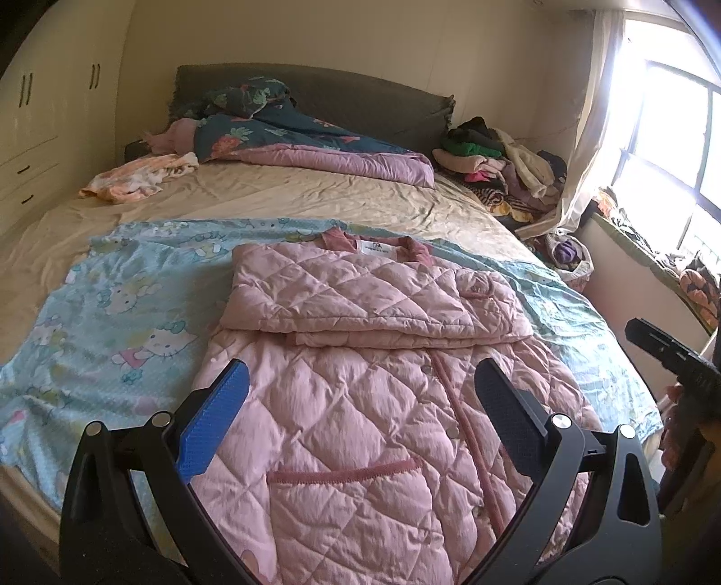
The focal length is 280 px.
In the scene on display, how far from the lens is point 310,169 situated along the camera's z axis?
3.863ft

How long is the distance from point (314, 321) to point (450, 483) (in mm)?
234

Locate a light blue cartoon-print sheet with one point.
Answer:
[113, 315]

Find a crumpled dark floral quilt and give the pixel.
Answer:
(293, 135)

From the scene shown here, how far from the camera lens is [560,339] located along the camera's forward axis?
0.485m

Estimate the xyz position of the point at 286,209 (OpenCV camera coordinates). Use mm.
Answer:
(-205, -215, 740)

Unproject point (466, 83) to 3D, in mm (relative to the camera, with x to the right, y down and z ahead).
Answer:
(932, -1773, 1809)

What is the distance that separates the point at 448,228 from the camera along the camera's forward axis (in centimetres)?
89.2

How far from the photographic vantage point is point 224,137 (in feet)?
3.410

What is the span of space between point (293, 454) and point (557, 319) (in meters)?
0.662

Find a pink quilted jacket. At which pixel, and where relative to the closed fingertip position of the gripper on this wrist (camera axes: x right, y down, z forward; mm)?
[370, 297], offset (14, -21, 232)

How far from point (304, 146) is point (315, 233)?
761 mm

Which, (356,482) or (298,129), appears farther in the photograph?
(298,129)

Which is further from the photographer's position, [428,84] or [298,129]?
[428,84]

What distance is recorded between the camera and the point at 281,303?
335 mm

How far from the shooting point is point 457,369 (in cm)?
34.5

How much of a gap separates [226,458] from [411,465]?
0.555ft

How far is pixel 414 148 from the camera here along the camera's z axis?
1.891 metres

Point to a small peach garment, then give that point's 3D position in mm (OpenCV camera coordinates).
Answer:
(135, 180), at (-785, -373, 683)

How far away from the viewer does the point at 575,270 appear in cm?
134.3

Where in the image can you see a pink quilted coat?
(361,405)

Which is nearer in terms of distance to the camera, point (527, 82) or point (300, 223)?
point (300, 223)
